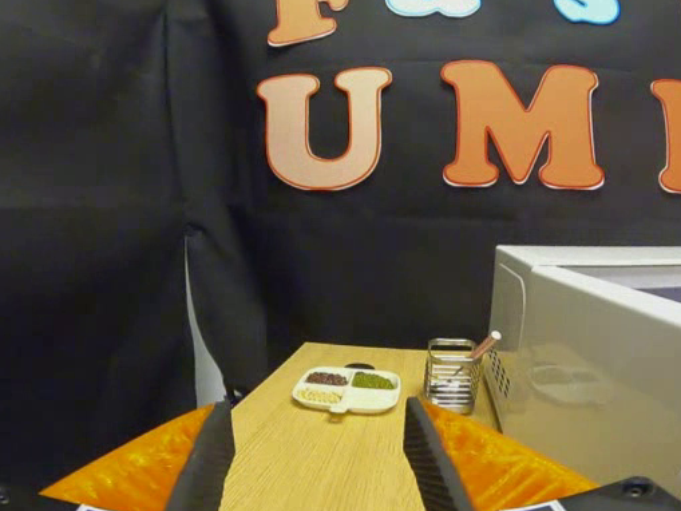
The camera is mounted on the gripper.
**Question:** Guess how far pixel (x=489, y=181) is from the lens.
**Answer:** 88.7cm

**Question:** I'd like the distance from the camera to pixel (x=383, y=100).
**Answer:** 91.0cm

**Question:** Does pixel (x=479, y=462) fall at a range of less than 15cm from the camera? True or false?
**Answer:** true

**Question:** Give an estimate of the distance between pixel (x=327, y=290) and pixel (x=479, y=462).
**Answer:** 93.1cm

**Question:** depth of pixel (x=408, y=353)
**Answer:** 88.8cm

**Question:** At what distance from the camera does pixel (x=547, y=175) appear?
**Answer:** 85.3cm

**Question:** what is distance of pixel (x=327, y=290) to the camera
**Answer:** 102.8cm

